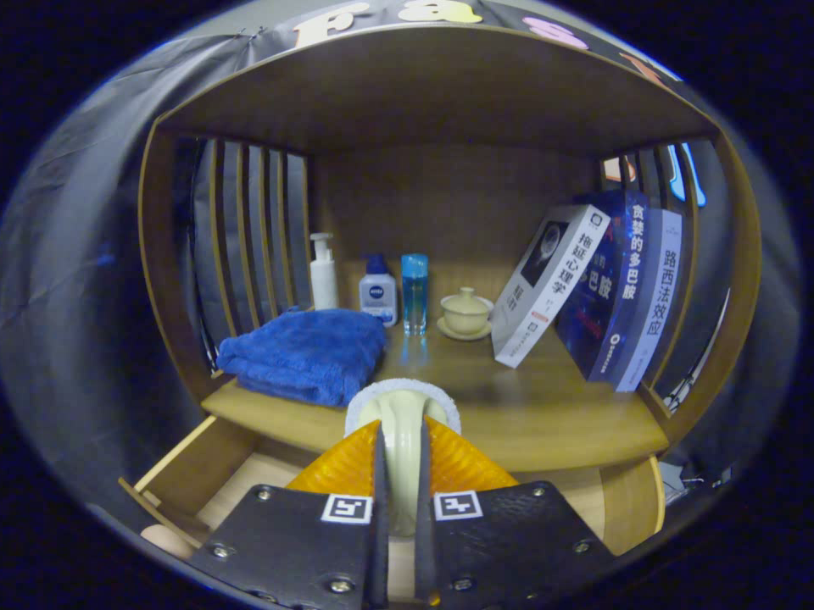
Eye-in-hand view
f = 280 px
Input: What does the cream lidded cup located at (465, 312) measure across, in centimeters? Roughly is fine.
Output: 7
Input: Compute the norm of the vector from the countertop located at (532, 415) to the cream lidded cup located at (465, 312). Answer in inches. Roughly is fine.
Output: 7
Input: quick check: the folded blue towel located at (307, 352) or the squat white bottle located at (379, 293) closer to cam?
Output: folded blue towel
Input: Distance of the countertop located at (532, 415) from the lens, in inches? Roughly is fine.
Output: 10
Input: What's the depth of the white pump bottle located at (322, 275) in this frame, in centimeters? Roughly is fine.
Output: 43
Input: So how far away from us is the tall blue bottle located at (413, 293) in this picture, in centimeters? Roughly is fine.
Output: 41
